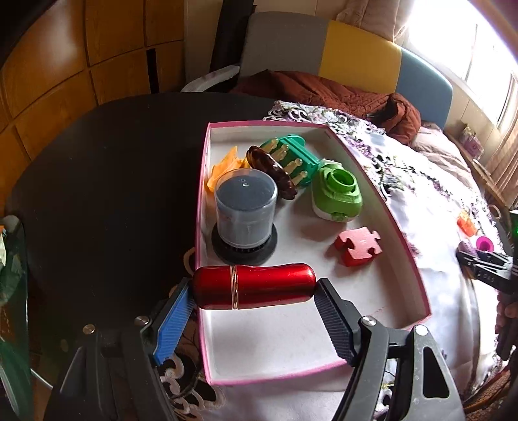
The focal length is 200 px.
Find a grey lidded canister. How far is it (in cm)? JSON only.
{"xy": [244, 214], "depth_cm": 12.3}
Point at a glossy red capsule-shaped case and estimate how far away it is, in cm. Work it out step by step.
Location: (254, 287)
Edges: (253, 266), (254, 308)
Span in pixels = √((254 − 253)² + (308 − 266)²) = 42 px
Physical span ≈ 2.4 cm
Distance from the camera = focal length × physical span / span in pixels = 200 × 2.4 / 42 = 11.4 cm
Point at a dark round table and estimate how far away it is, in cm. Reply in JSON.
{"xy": [107, 181], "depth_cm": 22.2}
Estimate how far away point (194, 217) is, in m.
0.194
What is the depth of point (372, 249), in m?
0.165
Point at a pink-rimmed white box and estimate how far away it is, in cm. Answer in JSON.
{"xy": [401, 242], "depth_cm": 15.7}
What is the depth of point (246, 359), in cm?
12.1
